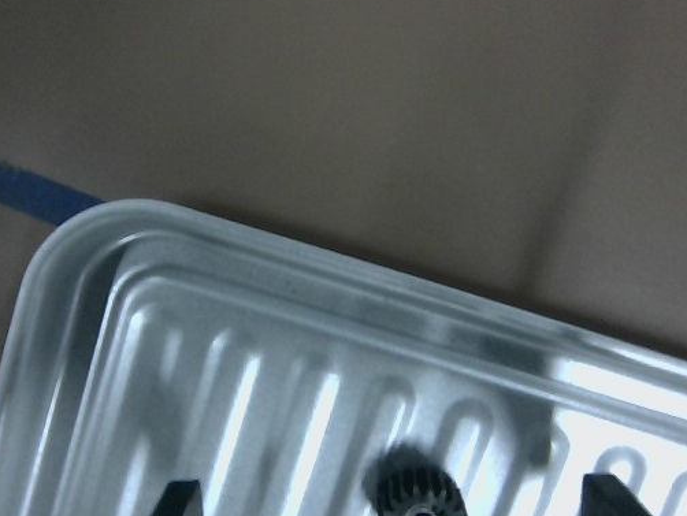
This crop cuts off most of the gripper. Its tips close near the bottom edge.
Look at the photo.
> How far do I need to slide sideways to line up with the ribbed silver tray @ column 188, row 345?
4.9cm to the left, roughly.
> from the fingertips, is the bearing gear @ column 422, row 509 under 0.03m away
Yes
